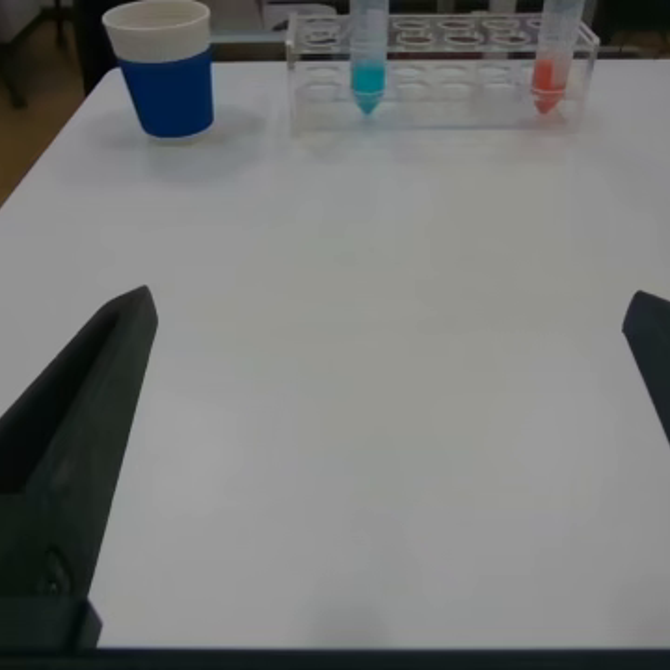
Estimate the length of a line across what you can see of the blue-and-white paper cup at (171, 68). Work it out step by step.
Physical size ≈ 6.2 cm
Endpoints: (123, 71), (209, 67)
Size in the image = √((209 − 123)² + (71 − 67)²) = 86 px
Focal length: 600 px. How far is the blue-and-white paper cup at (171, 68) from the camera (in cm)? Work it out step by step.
Distance from the camera = focal length × physical size ÷ size in the image = 600 × 6.2 ÷ 86 = 43.3 cm
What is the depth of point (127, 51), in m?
0.427
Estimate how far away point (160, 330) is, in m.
0.326
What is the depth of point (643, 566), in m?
0.230
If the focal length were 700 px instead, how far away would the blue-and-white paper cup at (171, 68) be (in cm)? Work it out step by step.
Distance from the camera = focal length × physical size ÷ size in the image = 700 × 6.2 ÷ 86 = 50.5 cm
